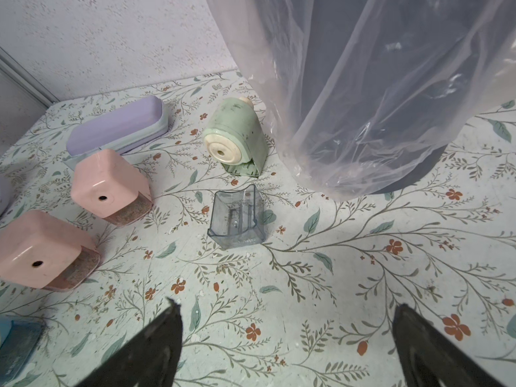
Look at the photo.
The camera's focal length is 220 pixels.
Give the sideways, vertical and forward/back distances from the fingertips to the green sharpener seen at x=237, y=137. Use mm. Use a full sentence. The TCP reaches the green sharpener seen at x=237, y=137 after a tool-frame translation of 62 mm left, 29 mm up and 194 mm forward.
